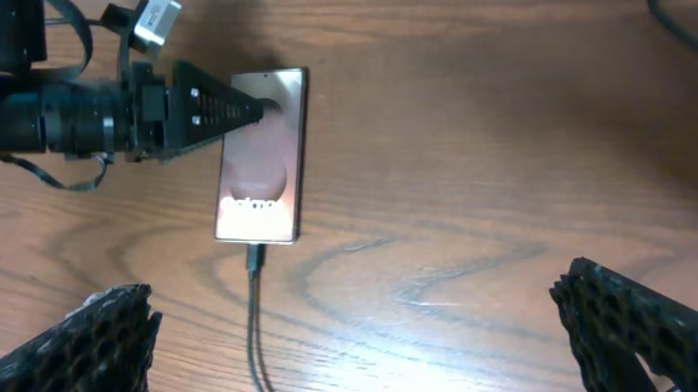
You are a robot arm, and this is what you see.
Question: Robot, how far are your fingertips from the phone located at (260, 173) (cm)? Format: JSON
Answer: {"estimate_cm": 30.2}

